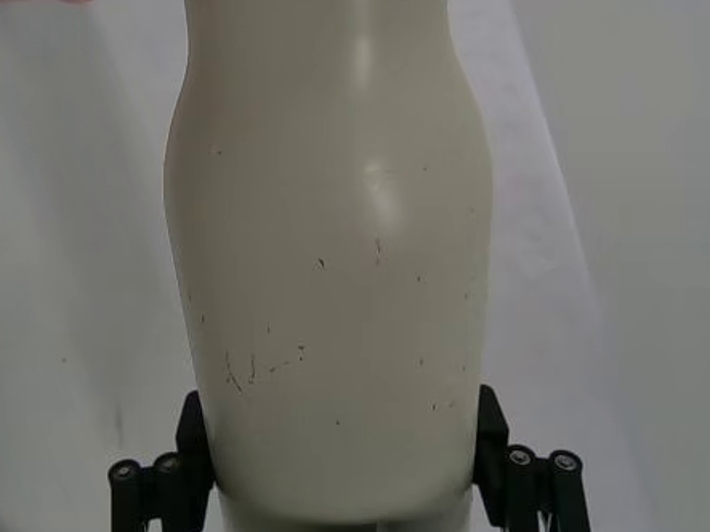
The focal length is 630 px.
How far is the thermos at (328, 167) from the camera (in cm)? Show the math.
True size ≈ 6.1 cm
Edges: (164, 167), (491, 167)
Size in pixels = 491 - 164 = 327 px
Depth = focal length × true size / size in pixels = 630 × 6.1 / 327 = 11.8 cm
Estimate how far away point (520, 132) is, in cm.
56.6
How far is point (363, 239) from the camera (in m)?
0.11
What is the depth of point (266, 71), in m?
0.10
